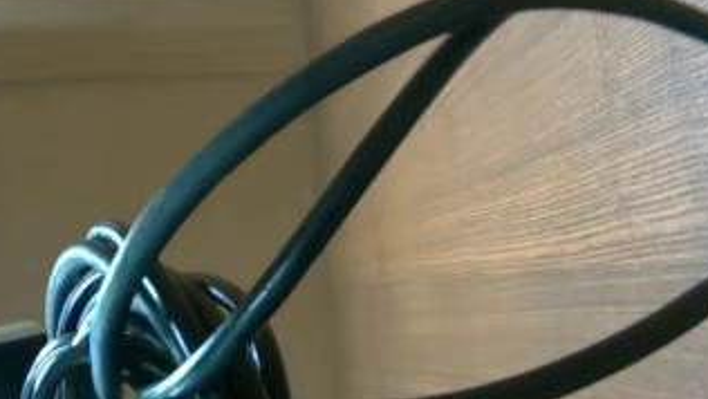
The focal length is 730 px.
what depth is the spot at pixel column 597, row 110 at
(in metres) About 0.300 m
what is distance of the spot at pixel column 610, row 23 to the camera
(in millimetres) About 287 mm
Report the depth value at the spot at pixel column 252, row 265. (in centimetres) About 86.9 cm
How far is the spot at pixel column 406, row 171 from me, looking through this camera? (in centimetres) About 54.3 cm
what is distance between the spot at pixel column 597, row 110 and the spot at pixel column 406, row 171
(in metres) About 0.250 m
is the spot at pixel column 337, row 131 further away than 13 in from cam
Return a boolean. True
